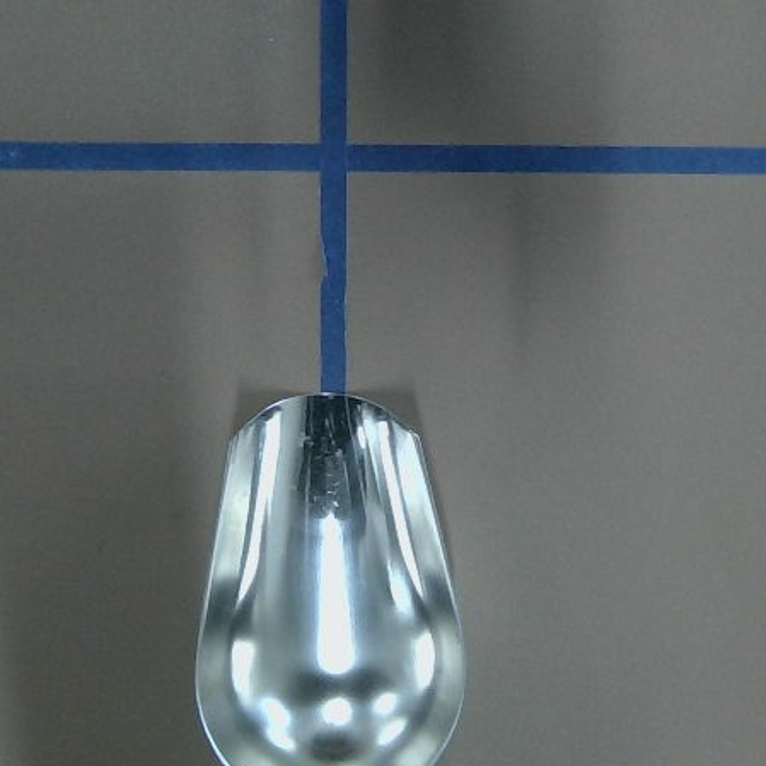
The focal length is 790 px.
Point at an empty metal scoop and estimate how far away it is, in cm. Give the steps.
Position in the image: (330, 615)
Edges: (205, 604), (456, 604)
Apparent size = 456 − 205 = 251 px
True size ≈ 9.5 cm
Depth = focal length × true size ÷ apparent size = 790 × 9.5 ÷ 251 = 29.9 cm
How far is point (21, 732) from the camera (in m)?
0.32
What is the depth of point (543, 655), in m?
0.33
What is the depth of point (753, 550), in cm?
32.4
